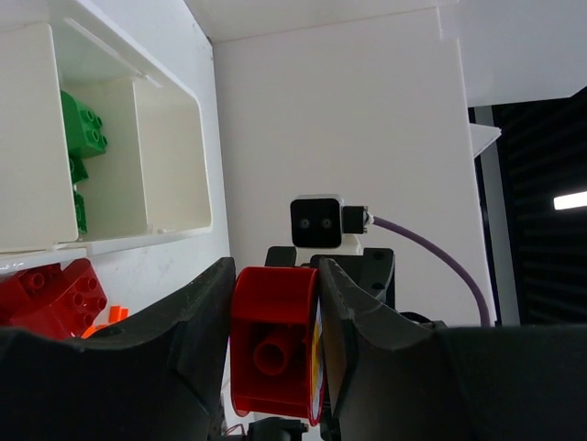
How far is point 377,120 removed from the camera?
777 mm

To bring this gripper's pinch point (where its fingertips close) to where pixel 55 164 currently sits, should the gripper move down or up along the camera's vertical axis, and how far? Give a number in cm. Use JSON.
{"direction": "up", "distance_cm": 5.1}

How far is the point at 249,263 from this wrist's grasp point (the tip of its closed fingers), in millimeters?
660

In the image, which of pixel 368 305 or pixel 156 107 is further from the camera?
pixel 156 107

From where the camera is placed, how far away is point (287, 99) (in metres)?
0.803

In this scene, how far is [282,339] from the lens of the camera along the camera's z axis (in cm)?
13.2

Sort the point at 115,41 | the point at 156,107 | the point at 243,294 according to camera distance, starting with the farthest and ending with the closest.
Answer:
the point at 156,107, the point at 115,41, the point at 243,294

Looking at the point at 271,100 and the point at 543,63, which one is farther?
the point at 543,63

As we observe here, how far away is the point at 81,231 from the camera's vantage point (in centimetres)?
27.6

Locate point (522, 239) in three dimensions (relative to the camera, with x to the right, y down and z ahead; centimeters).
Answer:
(230.4, 13.8, 361.3)

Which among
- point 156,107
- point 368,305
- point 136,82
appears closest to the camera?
point 368,305

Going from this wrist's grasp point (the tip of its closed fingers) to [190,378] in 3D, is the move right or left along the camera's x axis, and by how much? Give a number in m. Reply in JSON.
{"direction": "left", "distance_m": 0.017}

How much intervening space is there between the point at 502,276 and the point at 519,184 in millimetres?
945

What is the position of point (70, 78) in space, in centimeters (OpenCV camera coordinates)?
(-17.3, -11.3, 27.3)

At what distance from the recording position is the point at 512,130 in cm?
346.7

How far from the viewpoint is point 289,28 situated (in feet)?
2.594

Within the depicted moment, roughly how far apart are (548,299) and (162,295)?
3.740m

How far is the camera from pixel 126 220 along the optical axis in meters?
0.292

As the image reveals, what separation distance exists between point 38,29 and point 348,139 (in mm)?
640

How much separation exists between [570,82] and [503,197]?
287.7 cm

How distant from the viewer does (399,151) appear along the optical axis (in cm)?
76.8

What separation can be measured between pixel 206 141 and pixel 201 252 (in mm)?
224

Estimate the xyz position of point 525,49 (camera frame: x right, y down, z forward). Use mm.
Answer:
(603, -463, 933)

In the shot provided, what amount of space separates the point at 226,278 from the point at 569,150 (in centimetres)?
348.9

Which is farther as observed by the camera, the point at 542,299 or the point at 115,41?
the point at 542,299

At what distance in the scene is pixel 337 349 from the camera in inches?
3.40

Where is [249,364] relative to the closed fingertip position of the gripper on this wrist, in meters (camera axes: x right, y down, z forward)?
(-0.012, 0.038, -0.010)
